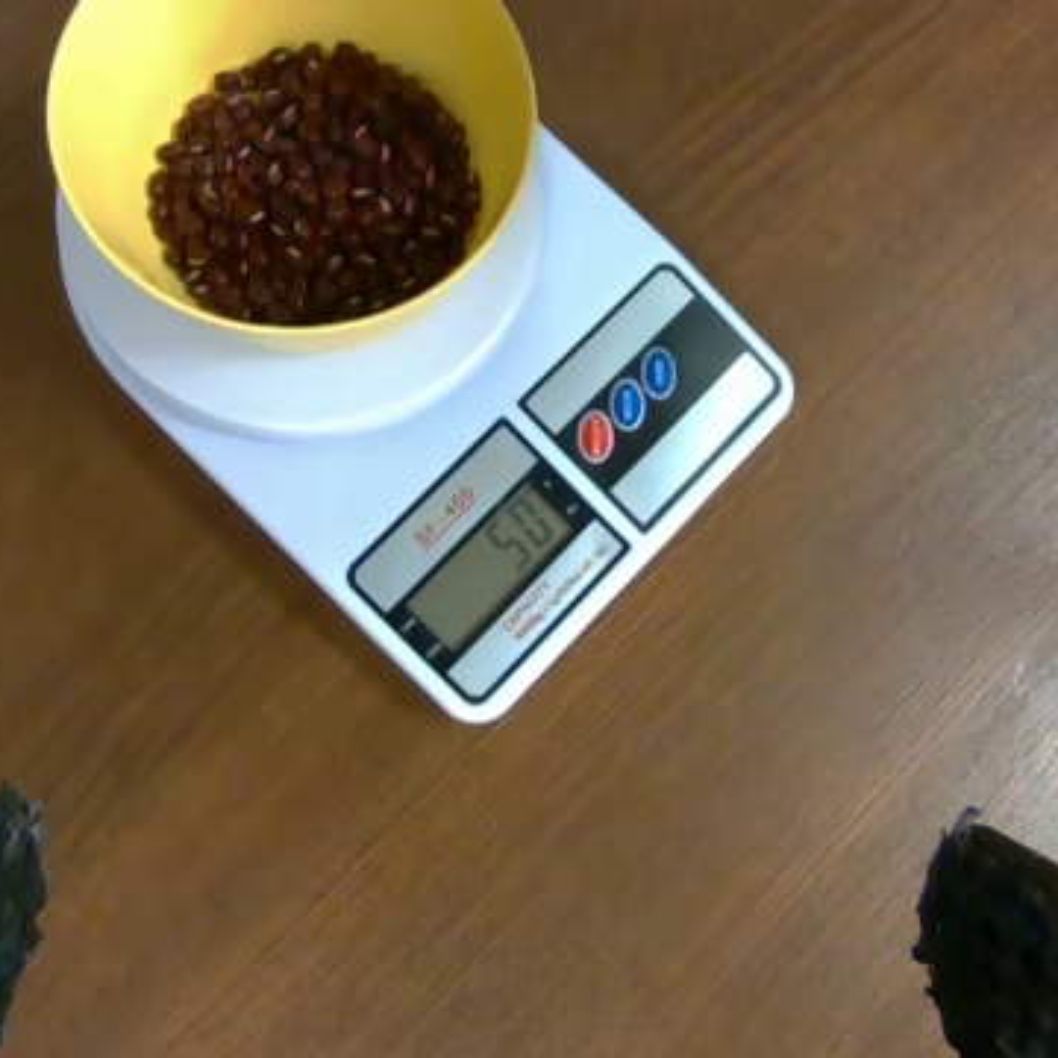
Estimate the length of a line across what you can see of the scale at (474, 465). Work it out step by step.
True span ≈ 15.1 cm
Edge pixels: (237, 501), (578, 160)
Span in pixels = √((578 − 237)² + (501 − 160)²) = 482 px
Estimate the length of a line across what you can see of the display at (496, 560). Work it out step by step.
True span ≈ 5.2 cm
Edge pixels: (429, 628), (551, 506)
Span in pixels = √((551 − 429)² + (628 − 506)²) = 173 px
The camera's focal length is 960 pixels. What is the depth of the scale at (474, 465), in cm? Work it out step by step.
Distance from the camera = focal length × true span / span in pixels = 960 × 15.1 / 482 = 30.1 cm
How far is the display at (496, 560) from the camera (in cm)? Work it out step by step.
Distance from the camera = focal length × true span / span in pixels = 960 × 5.2 / 173 = 28.9 cm
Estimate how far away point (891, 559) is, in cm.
31.2
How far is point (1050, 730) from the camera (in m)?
0.306
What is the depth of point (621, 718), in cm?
29.8
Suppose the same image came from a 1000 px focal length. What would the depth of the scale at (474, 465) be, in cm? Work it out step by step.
Distance from the camera = focal length × true span / span in pixels = 1000 × 15.1 / 482 = 31.3 cm
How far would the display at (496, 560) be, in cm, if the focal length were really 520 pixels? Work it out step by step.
Distance from the camera = focal length × true span / span in pixels = 520 × 5.2 / 173 = 15.6 cm
